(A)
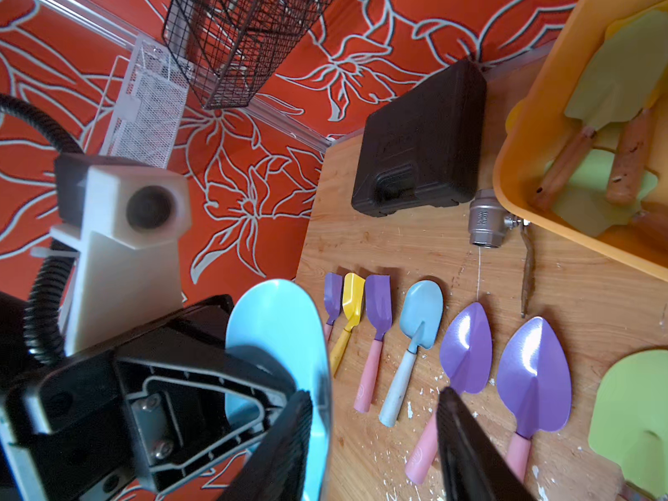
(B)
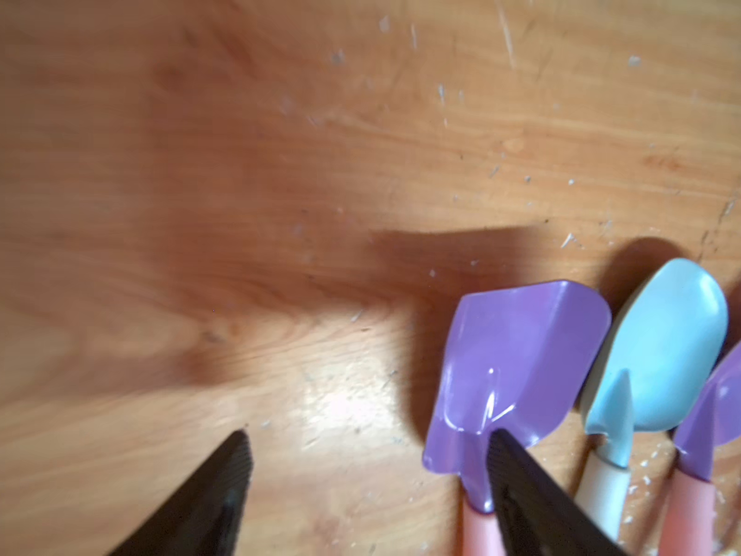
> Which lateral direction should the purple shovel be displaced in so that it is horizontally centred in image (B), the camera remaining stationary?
left
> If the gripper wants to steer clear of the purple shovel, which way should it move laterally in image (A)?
left
